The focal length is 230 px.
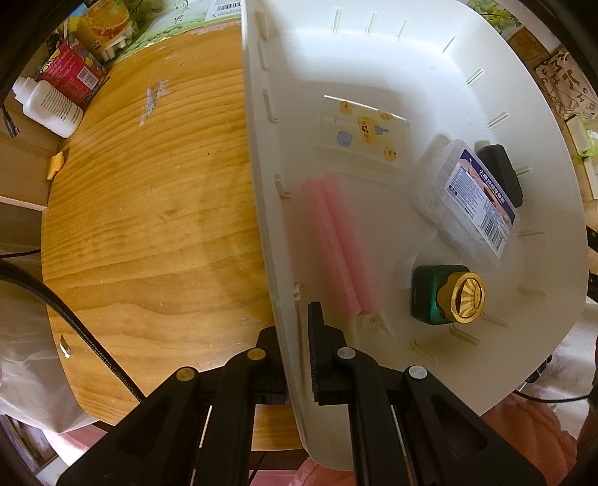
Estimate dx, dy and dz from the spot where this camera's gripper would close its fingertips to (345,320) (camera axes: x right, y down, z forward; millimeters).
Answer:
(31, 12, 16)

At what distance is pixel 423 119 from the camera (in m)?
0.158

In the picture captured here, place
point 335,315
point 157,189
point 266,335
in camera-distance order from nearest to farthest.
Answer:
1. point 266,335
2. point 335,315
3. point 157,189

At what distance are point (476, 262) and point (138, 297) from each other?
11.61 inches

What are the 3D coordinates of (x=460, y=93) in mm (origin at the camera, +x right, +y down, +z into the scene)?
(183, -179, 163)

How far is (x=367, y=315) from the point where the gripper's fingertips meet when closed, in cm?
5.7

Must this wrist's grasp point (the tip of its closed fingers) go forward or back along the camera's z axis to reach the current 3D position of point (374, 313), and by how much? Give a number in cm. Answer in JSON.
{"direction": "forward", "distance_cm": 2.6}

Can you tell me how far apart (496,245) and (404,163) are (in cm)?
10.3

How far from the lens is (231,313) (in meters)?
0.169

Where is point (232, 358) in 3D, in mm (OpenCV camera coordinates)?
(-25, 40, 76)

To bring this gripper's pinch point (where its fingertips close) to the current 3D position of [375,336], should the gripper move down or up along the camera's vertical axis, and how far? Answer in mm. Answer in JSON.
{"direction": "down", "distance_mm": 26}

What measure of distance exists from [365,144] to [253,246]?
11.4cm

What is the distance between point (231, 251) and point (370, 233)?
0.341 feet

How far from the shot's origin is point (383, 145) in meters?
0.150

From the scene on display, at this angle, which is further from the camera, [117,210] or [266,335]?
[117,210]

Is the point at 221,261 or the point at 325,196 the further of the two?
the point at 221,261

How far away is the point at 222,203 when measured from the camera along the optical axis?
0.561 feet

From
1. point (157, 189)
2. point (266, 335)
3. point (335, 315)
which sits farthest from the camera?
point (157, 189)

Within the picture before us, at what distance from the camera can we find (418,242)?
15.3cm

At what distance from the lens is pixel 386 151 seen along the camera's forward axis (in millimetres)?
151

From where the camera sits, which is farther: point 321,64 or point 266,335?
point 321,64

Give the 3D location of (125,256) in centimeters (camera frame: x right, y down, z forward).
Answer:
(-16.0, 0.5, 16.6)

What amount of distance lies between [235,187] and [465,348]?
24.2 centimetres

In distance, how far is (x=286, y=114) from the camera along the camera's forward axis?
15.0cm

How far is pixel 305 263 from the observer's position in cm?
14.6

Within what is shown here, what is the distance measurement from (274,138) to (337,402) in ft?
0.521

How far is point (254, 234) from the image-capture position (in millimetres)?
172
